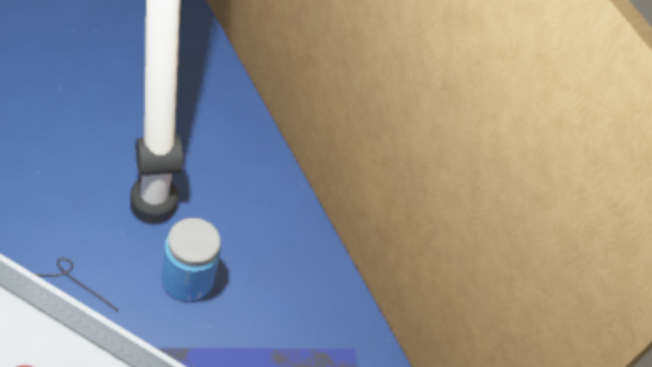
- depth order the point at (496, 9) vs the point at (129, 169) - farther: The point at (129, 169)
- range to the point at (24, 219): 1.48 m
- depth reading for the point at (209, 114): 1.67 m
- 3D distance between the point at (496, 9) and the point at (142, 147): 0.50 m
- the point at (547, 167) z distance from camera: 1.26 m
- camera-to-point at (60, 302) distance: 1.35 m
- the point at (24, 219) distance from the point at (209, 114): 0.36 m
